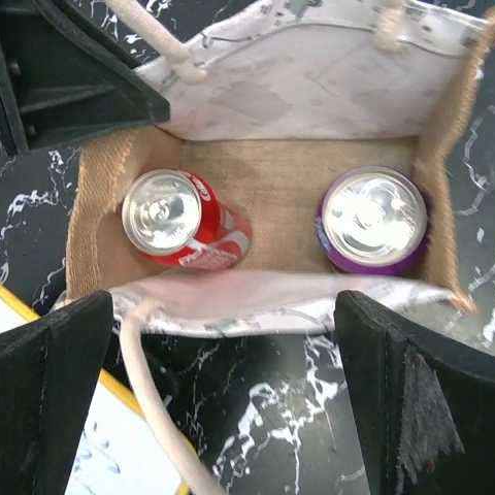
> Which way is the purple can at (372, 216) from the fingertips, left or right, and how far? (in centimetres)
7.9 to the right
> From the wrist camera view, how far is the red cola can at (177, 222) from the fingertips? (in centimetres) Just the number.
11.5
> Depth of the bag at (294, 93) from the viewer? (in centimetres) Just the number.
28.2
> how far is the purple can at (372, 216) in front of gripper along the direction its pointing
(in centimetres) Just the number.
7.3
